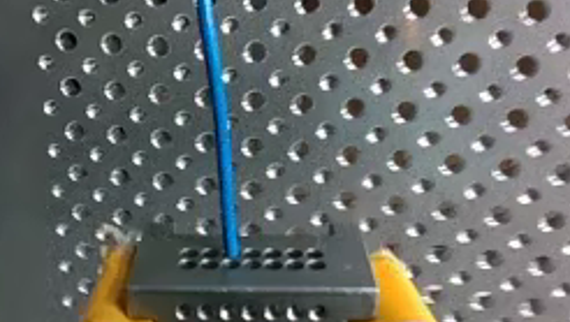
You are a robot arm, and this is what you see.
Calculate the distance from pixel (251, 26) to the grey connector at (249, 276). (Unit: inches) Answer in a sentence.
Pixel (251, 26) and the grey connector at (249, 276) are 6.4 inches apart.

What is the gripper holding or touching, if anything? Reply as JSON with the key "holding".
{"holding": "a grey block with rows of holes"}

Estimate depth: pixel (15, 158). (Unit: inches) Answer in a sentence.
The distance between the lens and pixel (15, 158) is 12.2 inches.

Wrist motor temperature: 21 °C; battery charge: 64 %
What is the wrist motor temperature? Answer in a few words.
21 °C

I want the one farther from the camera, pixel (126, 260) or pixel (110, 42). Answer in a sentence.
Depth comparison of pixel (126, 260) and pixel (110, 42): the farther is pixel (110, 42).

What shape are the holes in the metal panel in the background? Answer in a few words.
round

Does the grey connector at (249, 276) lie farther from the camera than pixel (251, 26)?
no

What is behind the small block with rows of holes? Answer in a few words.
a perforated metal surface

